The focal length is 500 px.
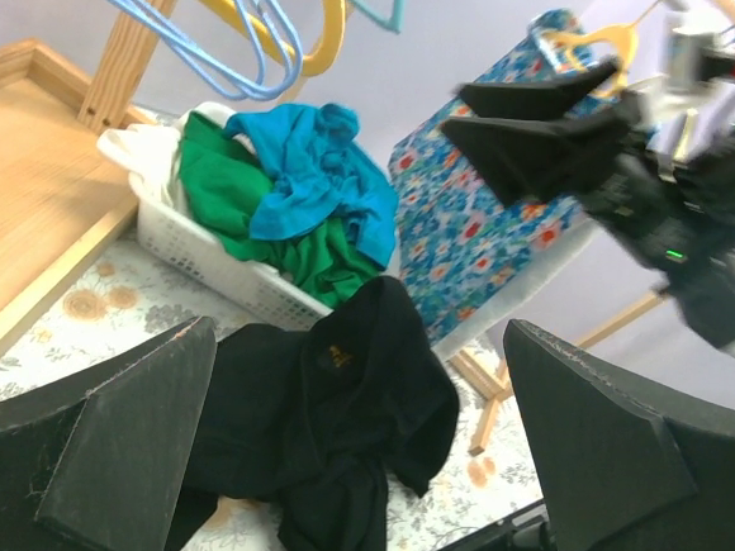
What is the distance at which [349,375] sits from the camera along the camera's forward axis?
50.4 centimetres

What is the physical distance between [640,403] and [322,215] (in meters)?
0.502

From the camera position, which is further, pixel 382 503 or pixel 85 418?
pixel 382 503

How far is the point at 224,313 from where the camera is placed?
0.614 meters

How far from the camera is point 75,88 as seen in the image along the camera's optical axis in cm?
63.3

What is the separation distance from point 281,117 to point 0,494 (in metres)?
0.582

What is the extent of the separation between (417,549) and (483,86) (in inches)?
20.09

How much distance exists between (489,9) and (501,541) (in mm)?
846

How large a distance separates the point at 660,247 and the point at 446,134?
0.183m

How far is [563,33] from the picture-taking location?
66.7cm

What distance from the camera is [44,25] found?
641mm

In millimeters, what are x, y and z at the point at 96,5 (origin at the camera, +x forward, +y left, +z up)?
(646, 360, 359)

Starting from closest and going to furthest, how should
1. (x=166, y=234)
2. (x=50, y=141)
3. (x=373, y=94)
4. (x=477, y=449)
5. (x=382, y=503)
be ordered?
(x=382, y=503), (x=166, y=234), (x=50, y=141), (x=477, y=449), (x=373, y=94)

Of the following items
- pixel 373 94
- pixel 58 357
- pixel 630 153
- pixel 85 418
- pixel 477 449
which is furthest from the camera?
pixel 373 94

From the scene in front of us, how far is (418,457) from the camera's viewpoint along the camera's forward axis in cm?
54.9

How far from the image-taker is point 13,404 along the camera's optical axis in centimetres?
8.2

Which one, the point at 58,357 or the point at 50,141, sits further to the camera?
the point at 50,141

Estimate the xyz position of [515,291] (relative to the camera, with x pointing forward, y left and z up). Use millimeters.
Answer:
(596, -177, -20)

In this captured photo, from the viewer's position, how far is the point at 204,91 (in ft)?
2.656

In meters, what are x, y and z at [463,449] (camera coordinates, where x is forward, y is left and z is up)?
(0.742, -0.143, -0.259)

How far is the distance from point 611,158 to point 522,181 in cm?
5.9

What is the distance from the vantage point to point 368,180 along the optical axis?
0.652 metres

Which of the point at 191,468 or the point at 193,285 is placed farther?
the point at 193,285
